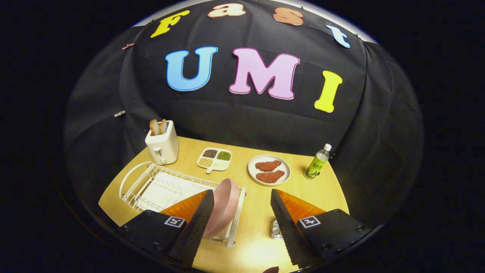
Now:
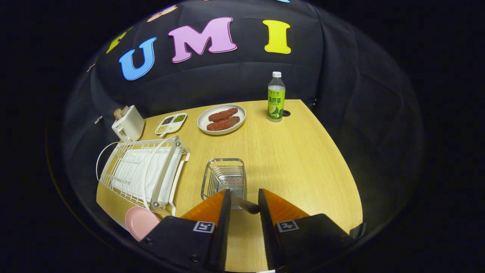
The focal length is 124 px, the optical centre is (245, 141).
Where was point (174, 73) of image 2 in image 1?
[226, 104]
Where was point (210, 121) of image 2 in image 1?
[258, 169]
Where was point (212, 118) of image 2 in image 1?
[260, 167]
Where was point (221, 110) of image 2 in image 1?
[268, 160]
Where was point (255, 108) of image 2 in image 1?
[294, 163]
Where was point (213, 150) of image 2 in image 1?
[264, 200]
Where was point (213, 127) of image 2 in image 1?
[263, 177]
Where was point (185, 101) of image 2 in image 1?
[227, 135]
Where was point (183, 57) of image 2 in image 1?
[242, 90]
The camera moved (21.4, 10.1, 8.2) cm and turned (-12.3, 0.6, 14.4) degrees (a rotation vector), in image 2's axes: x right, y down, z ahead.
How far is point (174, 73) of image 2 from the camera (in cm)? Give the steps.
Match in image 1: (226, 104)
Lens distortion: too large to triangulate
Depth ≈ 50.4 cm
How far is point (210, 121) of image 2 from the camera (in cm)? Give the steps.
Match in image 1: (258, 169)
Lens distortion: too large to triangulate
Depth ≈ 48.3 cm
